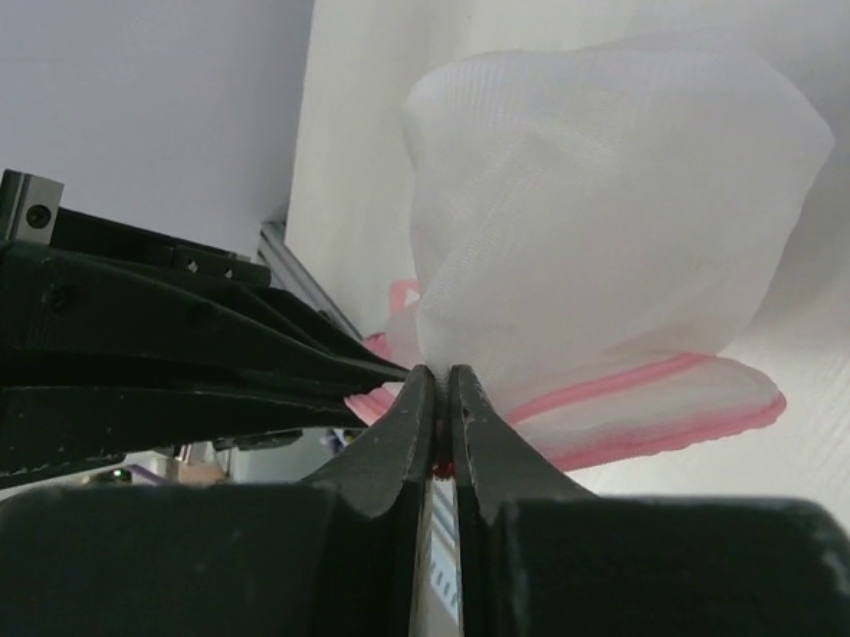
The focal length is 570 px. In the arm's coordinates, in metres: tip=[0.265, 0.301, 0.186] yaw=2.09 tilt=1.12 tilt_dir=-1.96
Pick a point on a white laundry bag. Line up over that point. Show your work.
White laundry bag: pixel (538, 291)
Where the gripper would land: (511, 362)
Gap right in the image ≈ 0.002 m
Gap up in the image ≈ 0.021 m
Image right, in the arm's axes = (cos(yaw), sin(yaw)) = (cos(2.09), sin(2.09)) = (-0.496, 0.868)
Image up, in the arm's axes = (-sin(yaw), cos(yaw)) = (-0.868, -0.496)
Move = gap right × image right + gap up × image up = 0.002 × (-0.496, 0.868) + 0.021 × (-0.868, -0.496) = (-0.019, -0.009) m
Target = tip + move = (0.265, 0.301) + (-0.019, -0.009) = (0.246, 0.292) m
Length of the move = √((-0.019)² + (-0.009)²) = 0.021 m
Already lined up (within 0.02 m)? 0.021 ≥ 0.02, so no
